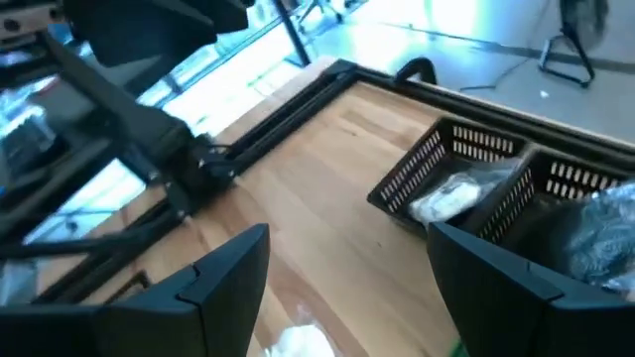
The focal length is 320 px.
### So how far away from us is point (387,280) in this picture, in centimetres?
35.5 cm

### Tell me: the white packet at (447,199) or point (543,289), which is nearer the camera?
point (543,289)

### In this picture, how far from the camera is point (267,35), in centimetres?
346.5 cm

